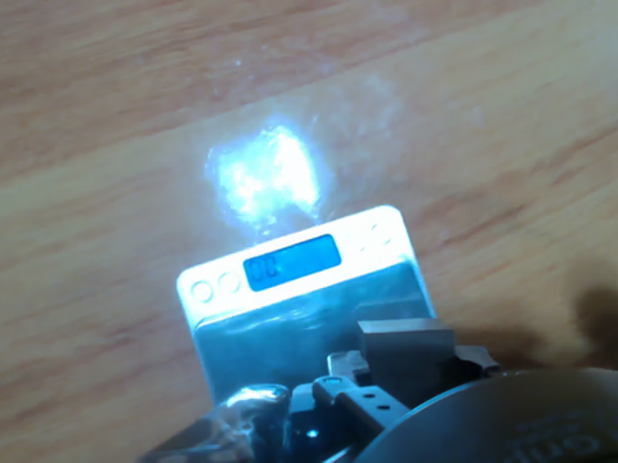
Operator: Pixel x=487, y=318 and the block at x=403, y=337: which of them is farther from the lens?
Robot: pixel x=487, y=318
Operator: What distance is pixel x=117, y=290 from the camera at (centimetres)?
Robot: 26.9 cm
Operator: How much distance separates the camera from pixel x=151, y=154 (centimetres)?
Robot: 27.2 cm
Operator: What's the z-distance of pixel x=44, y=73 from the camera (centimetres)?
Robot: 27.5 cm
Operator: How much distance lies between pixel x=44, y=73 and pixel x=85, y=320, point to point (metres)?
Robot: 0.117 m
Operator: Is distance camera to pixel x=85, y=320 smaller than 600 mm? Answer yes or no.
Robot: yes
